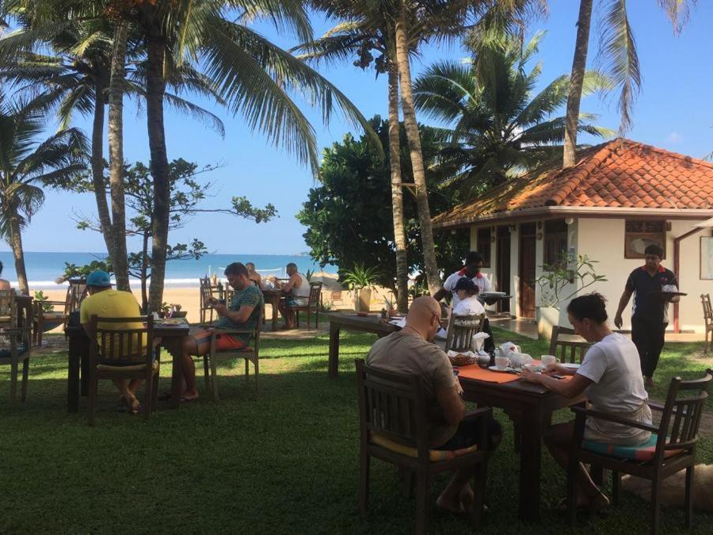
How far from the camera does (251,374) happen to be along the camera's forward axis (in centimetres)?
791

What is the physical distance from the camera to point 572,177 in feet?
41.1

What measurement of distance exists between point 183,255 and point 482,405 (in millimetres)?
13876

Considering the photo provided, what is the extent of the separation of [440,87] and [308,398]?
1545 cm

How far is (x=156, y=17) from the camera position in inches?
361

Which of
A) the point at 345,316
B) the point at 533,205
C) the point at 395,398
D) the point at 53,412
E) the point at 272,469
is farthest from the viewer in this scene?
the point at 533,205

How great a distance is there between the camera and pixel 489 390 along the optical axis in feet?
11.8

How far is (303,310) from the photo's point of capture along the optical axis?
13.0 m

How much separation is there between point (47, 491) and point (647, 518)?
3.73 m

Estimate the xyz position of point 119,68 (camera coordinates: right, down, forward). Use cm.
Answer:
(-354, -297, 907)

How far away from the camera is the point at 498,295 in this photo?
7.37 meters

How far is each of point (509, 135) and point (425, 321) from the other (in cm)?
1717

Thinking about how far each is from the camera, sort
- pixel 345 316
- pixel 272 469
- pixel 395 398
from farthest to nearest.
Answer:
pixel 345 316, pixel 272 469, pixel 395 398

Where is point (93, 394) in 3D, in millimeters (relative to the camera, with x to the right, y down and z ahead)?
(-2320, 1117, 5357)

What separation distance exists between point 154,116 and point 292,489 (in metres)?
7.71

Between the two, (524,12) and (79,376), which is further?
(524,12)

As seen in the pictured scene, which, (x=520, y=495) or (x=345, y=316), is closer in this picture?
(x=520, y=495)

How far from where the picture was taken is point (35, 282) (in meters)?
41.5

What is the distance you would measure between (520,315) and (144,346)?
11.2 meters

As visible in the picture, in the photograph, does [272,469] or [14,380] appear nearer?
[272,469]

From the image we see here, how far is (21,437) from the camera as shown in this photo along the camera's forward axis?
198 inches

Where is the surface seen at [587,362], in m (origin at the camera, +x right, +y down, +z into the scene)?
(1.27, 0.52, 3.30)

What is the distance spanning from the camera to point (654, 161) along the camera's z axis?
14.2 meters
